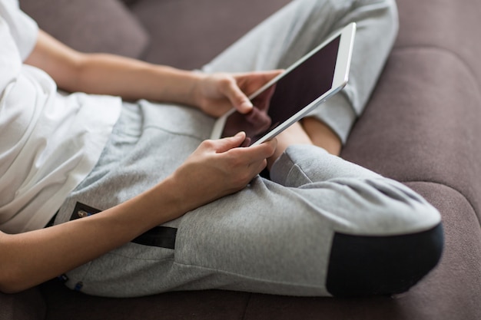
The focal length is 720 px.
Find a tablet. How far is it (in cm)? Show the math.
Pixel: (292, 92)
Endpoints: (212, 138), (355, 32)
Size in pixels = √((355 - 212)² + (138 - 32)²) = 178 px
True size ≈ 20.0 cm
Depth = focal length × true size / size in pixels = 720 × 20.0 / 178 = 80.9 cm
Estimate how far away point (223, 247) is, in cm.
70.5
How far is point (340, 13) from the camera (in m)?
0.940
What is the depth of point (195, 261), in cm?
72.6
